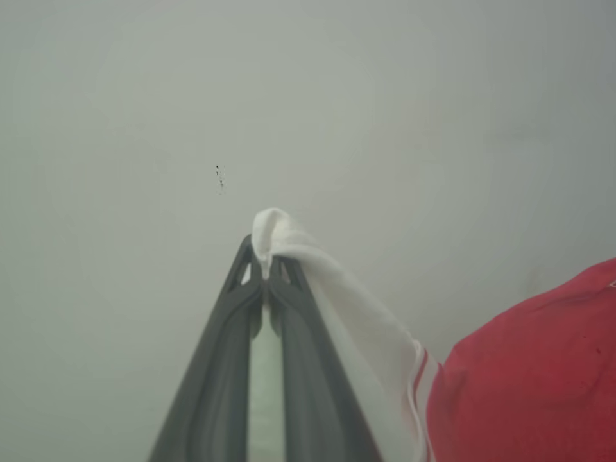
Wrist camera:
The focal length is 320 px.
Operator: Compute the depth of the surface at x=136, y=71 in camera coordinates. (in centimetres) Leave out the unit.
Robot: 46.6
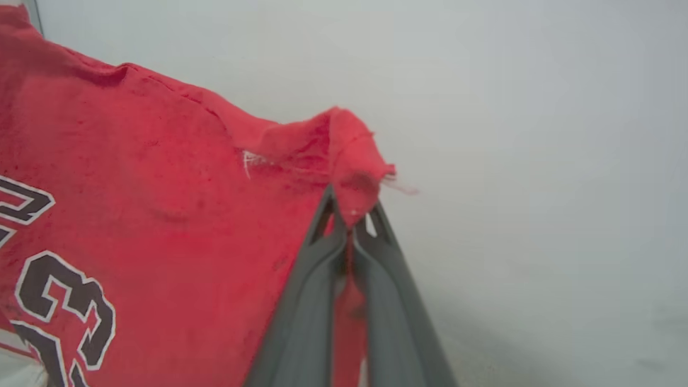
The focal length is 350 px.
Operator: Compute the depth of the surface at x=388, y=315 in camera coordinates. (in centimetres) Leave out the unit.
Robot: 6.5
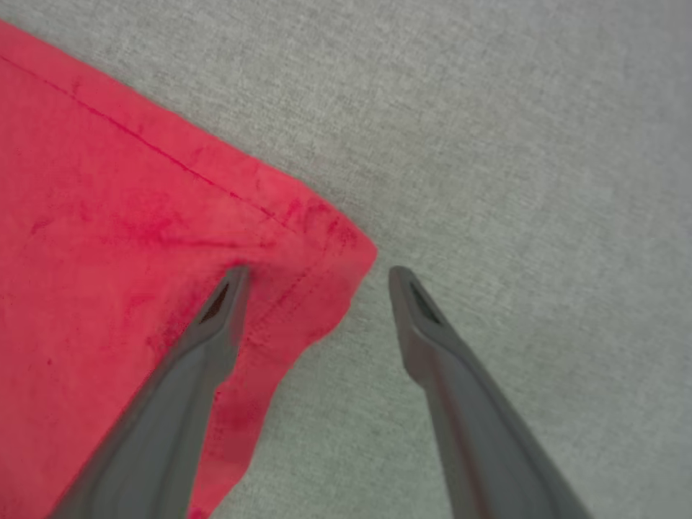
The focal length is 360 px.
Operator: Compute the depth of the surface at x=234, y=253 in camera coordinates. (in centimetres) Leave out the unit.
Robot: 11.8
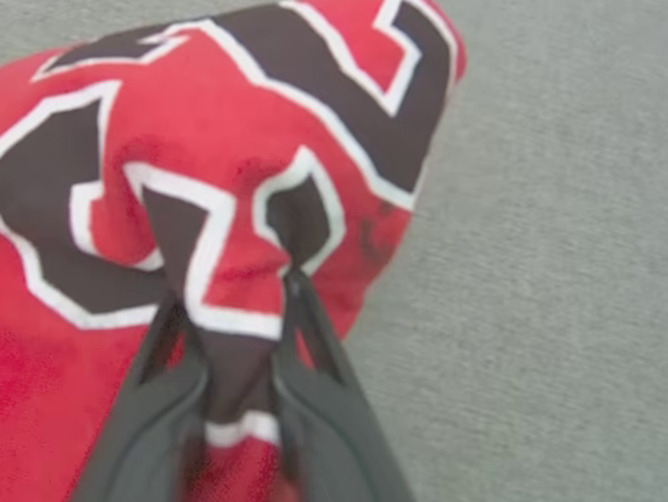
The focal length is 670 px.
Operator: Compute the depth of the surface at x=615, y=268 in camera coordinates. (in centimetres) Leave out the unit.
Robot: 27.4
